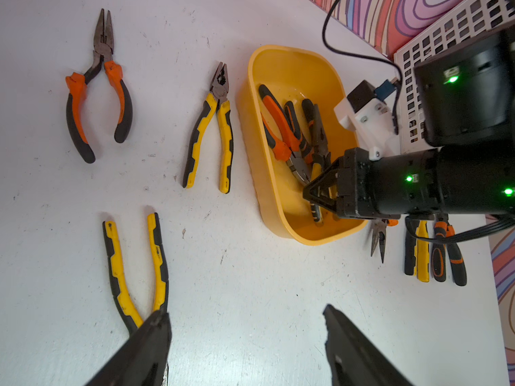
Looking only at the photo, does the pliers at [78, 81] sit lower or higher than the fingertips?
higher
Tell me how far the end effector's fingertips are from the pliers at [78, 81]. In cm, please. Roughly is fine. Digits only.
27
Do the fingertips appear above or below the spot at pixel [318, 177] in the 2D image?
below
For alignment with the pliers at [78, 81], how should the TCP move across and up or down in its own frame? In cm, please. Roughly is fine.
left 17 / up 8
